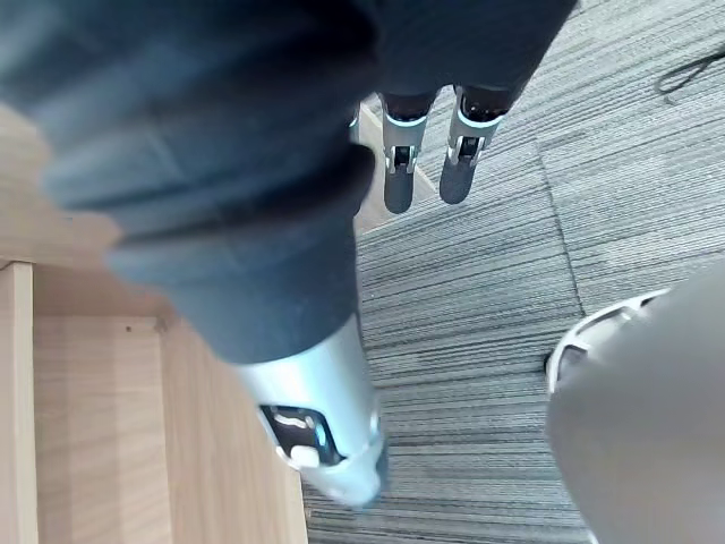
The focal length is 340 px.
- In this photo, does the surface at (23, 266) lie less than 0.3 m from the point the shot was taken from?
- nope
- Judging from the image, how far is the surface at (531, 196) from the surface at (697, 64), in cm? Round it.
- It comes to 27 cm.
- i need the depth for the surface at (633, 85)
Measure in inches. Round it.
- Looks like 20 in.
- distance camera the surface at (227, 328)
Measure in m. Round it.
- Looks like 0.05 m.
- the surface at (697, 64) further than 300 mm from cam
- yep
